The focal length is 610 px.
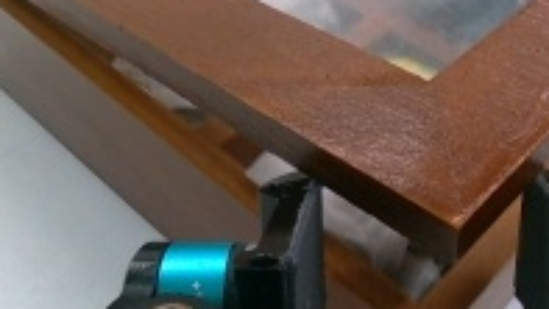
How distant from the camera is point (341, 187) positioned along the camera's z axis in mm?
89

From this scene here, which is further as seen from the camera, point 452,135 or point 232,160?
point 232,160

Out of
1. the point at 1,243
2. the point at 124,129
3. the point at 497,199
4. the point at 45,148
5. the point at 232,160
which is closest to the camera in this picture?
the point at 497,199

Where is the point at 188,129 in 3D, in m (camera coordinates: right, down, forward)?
(-0.016, -0.005, 0.124)

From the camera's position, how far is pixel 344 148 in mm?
85

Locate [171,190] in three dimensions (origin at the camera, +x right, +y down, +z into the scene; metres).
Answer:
(-0.023, 0.009, 0.147)

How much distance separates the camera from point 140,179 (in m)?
0.163

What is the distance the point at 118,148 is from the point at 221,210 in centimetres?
5.1

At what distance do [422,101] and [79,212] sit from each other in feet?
0.414

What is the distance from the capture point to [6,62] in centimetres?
19.6

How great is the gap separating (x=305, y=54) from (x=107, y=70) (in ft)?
0.186

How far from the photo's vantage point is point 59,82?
16.7 centimetres

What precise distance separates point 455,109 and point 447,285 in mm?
34

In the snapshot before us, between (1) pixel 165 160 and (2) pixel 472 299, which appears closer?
(2) pixel 472 299

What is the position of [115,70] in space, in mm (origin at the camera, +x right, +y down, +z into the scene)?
(-34, -18, 141)

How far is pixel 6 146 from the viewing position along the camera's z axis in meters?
0.206

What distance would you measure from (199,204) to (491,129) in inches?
2.71

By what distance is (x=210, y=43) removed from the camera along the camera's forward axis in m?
0.106

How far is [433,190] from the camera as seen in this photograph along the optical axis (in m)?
0.079

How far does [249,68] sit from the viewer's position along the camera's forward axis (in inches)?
3.96

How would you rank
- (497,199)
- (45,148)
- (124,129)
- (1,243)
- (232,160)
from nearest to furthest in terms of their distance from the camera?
(497,199) < (232,160) < (124,129) < (1,243) < (45,148)

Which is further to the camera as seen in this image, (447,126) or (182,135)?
(182,135)

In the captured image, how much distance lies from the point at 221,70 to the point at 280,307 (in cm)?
4.3
